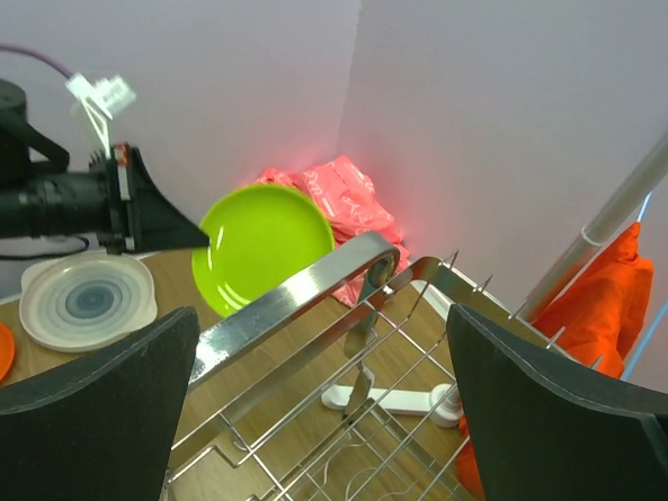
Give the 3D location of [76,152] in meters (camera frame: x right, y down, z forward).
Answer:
(-0.363, -0.138, 0.623)

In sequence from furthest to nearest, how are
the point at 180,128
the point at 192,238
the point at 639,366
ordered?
1. the point at 180,128
2. the point at 639,366
3. the point at 192,238

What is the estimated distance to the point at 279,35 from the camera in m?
0.693

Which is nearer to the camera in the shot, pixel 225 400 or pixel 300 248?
pixel 300 248

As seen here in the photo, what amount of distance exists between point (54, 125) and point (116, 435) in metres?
0.620

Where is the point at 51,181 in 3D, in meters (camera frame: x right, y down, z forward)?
(-0.224, -0.054, 0.351)

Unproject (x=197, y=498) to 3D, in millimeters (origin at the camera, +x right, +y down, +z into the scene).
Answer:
(-165, 300, 528)

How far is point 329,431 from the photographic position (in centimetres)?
61.0

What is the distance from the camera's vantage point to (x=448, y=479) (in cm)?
55.5

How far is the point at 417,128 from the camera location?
29.18 inches

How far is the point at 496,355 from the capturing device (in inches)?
4.00

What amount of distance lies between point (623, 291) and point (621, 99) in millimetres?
229

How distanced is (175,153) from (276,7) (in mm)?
275

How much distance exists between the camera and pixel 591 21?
1.569 ft

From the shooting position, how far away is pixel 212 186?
81.4 centimetres

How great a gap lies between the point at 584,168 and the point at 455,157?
0.201 metres

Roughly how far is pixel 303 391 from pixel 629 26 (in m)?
0.592

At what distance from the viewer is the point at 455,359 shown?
138mm

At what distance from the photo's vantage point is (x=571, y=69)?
1.678 ft

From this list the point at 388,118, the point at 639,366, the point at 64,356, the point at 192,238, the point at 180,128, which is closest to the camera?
the point at 192,238

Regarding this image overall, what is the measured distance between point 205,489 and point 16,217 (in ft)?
1.258

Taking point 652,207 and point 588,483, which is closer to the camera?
point 588,483

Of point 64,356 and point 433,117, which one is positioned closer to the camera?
point 64,356
